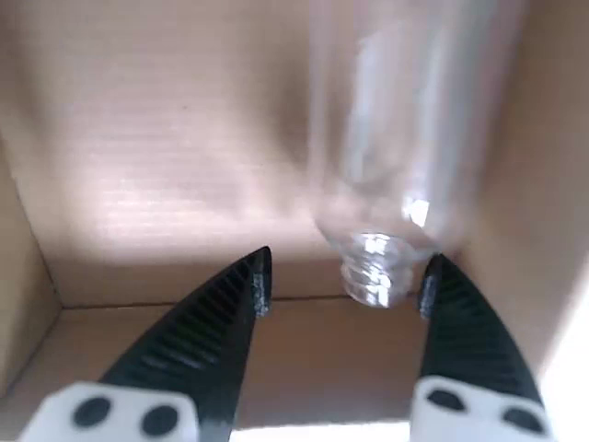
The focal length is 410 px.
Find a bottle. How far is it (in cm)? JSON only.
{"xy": [408, 73], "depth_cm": 12.4}
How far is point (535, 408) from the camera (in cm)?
7.7
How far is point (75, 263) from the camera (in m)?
0.14
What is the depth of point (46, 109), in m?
0.12
